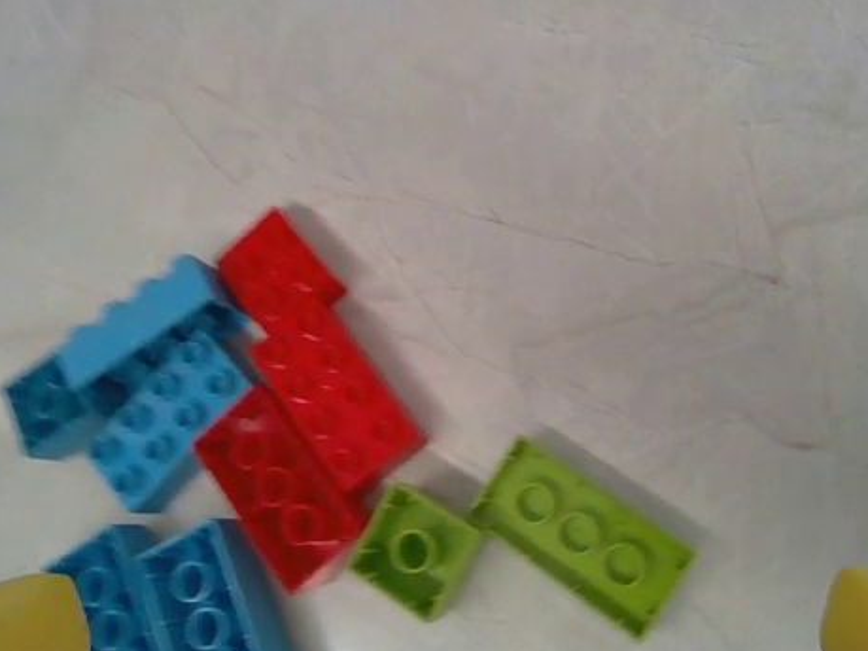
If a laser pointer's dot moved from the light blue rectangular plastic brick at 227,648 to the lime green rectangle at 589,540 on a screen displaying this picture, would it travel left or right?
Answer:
right
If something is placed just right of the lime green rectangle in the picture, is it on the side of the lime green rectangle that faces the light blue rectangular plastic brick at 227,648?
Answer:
no
